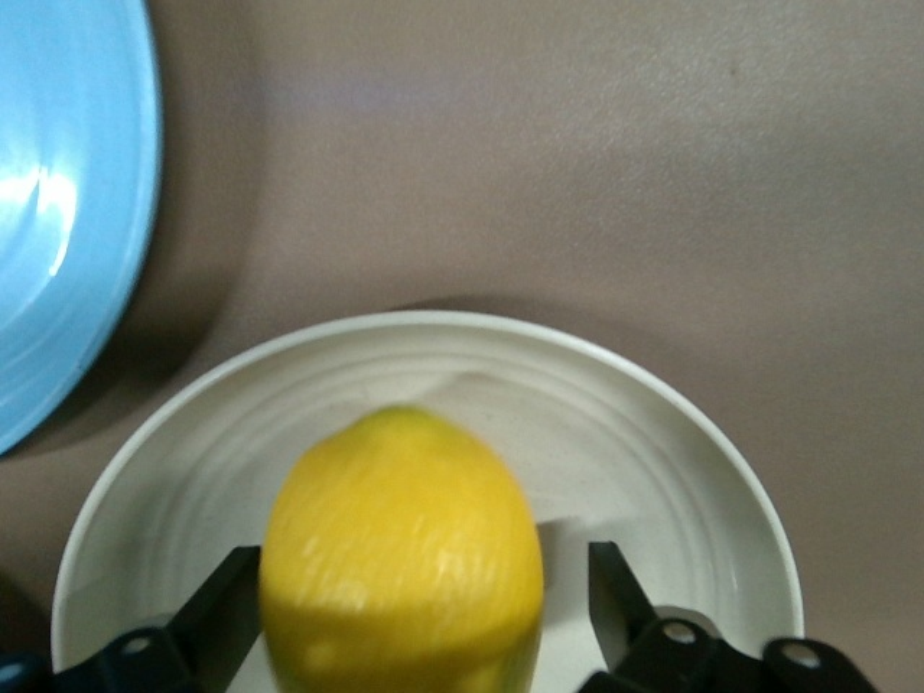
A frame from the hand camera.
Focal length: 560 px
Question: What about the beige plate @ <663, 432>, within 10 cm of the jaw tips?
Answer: yes

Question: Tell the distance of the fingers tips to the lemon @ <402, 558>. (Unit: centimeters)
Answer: 3.6

